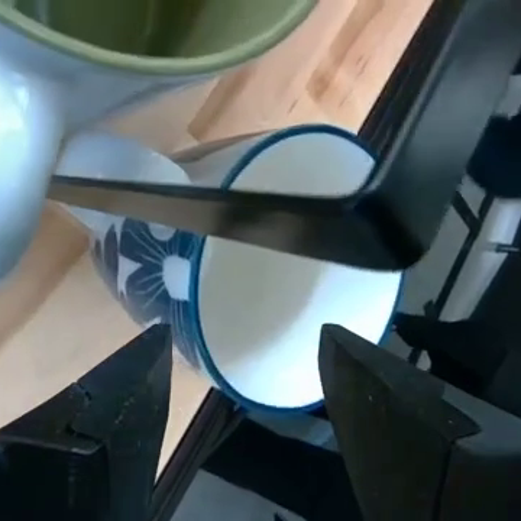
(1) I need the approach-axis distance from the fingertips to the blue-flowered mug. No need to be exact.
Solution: Something like 3 cm.
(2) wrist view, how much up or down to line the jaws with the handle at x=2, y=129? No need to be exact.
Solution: About 5 cm up.
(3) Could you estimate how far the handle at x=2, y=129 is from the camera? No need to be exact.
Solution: Its depth is about 7 cm.
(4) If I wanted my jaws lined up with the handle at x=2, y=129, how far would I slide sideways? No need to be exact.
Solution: 4 cm to the left.
